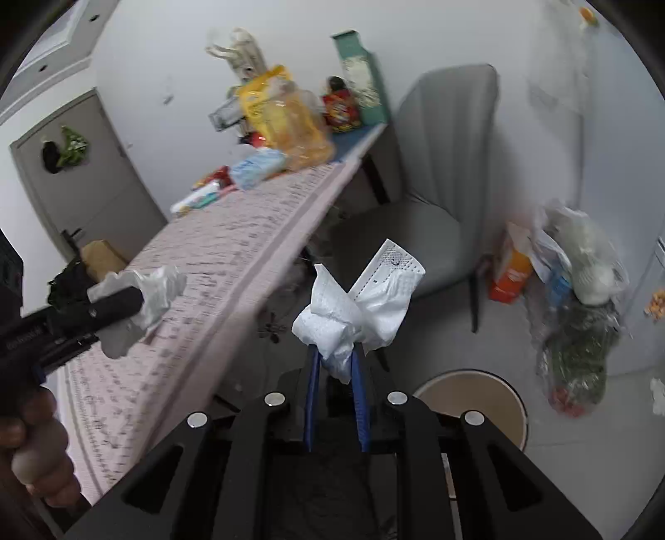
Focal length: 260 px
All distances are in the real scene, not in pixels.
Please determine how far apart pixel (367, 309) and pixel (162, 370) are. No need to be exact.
9 inches
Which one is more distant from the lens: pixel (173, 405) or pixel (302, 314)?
Pixel (173, 405)
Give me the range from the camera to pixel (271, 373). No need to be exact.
43 inches
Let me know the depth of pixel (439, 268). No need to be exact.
23 inches
